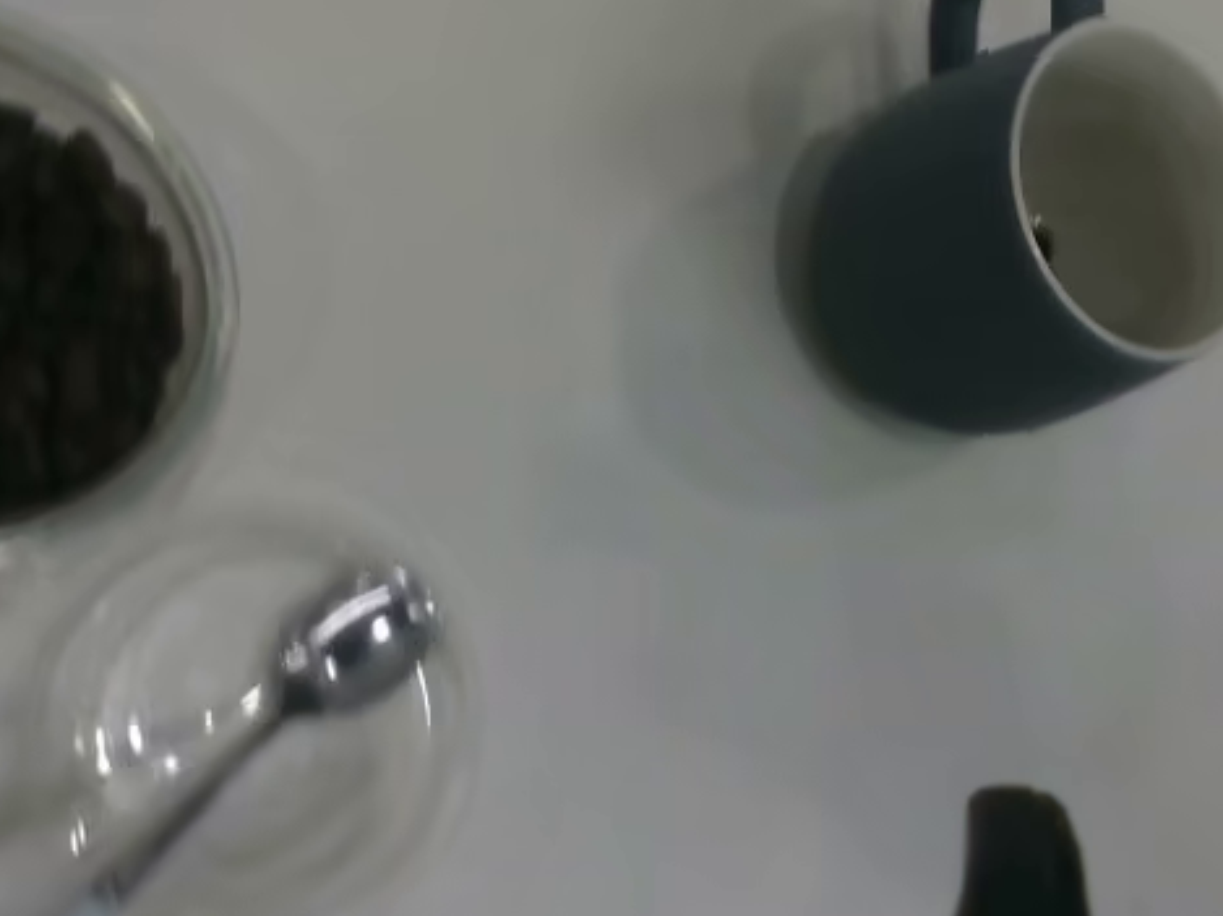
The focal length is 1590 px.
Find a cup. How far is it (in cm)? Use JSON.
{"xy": [1096, 262], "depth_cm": 42.1}
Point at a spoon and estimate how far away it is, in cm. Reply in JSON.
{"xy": [366, 632], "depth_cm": 35.7}
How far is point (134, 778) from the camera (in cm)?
33.0
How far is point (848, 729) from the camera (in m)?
0.42
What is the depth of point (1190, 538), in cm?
49.5
